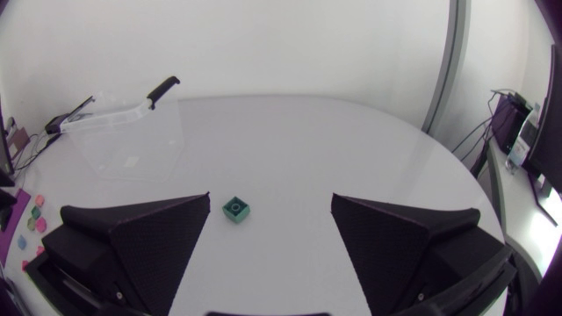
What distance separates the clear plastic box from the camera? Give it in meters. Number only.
0.335
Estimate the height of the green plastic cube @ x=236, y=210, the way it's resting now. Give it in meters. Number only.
0.024
